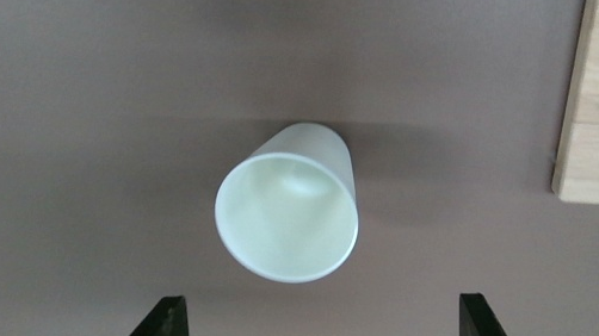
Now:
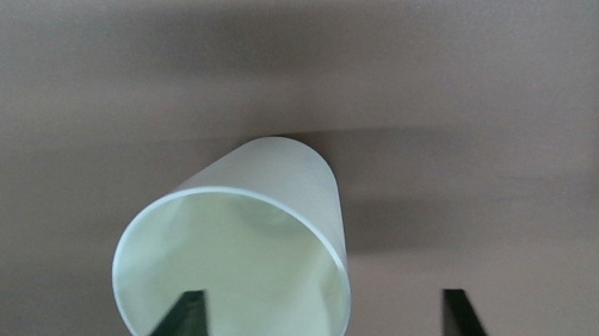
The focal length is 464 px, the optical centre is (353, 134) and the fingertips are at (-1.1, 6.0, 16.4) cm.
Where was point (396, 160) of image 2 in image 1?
[393, 146]
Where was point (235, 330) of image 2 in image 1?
[284, 249]
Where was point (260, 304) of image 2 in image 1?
[299, 235]
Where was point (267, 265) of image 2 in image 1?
[302, 212]
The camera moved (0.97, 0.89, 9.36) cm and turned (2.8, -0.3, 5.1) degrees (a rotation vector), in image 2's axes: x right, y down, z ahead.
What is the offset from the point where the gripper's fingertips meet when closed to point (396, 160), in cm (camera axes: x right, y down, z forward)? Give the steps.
Same point in image 1: (393, 146)
Lens distortion: small
Without the rotation = (393, 146) rotated by (-2.8, 0.3, -5.1) degrees = (397, 165)
Shift in y = 165 − 160 = 5 px, too small to triangulate
Estimated depth ≈ 21.1 cm
Right of the camera = (x − centre x) × depth / focal length = (396 − 353) × 21.1 / 464 = 2.0 cm
Down from the camera = (y − centre y) × depth / focal length = (160 − 134) × 21.1 / 464 = 1.2 cm
From the fingertips = (right, down, depth) − fingertips = (2.0, 1.2, 21.1) − (-1.1, 6.0, 16.4) = (3.1, -4.8, 4.7) cm
Is that point where the fingertips would close? no
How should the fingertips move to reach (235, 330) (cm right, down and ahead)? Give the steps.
Same point in image 1: (284, 249)
Lens distortion: small
Without the rotation = (284, 249) rotated by (-2.8, 0.3, -5.1) degrees = (297, 279)
Shift in x = 297 − 235 = 62 px
Pixels from centre = 297 − 353 = -56 px
Depth = (focal length × move right − pixels from centre × move ahead) / shift = (464 × 0.97 − (-56) × 9.36) / 62 = (450.08 − (-524.16)) / 62 = 974.24 / 62 = 15.7 cm
Right of the camera = (x − centre x) × depth / focal length = (235 − 353) × 15.7 / 464 = -4.0 cm
Down from the camera = (y − centre y) × depth / focal length = (330 − 134) × 15.7 / 464 = 6.6 cm
From the fingertips = (right, down, depth) − fingertips = (-4.0, 6.6, 15.7) − (-1.1, 6.0, 16.4) = (-2.9, 0.6, -0.7) cm
Is that point where the fingertips would close? maybe
